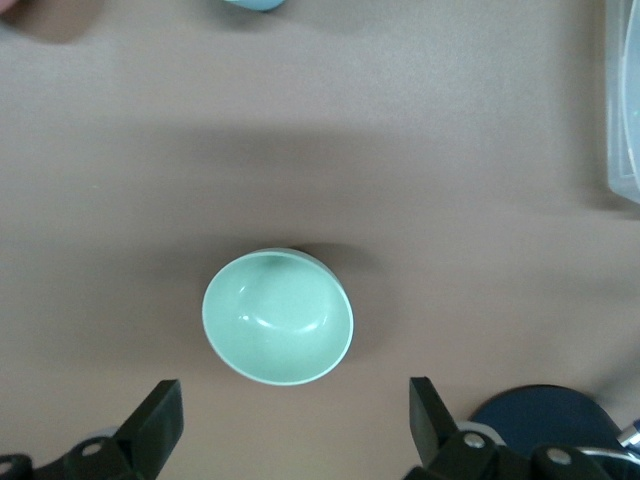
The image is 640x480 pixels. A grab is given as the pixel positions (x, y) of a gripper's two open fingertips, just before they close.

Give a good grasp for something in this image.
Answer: [[233, 237], [260, 277]]

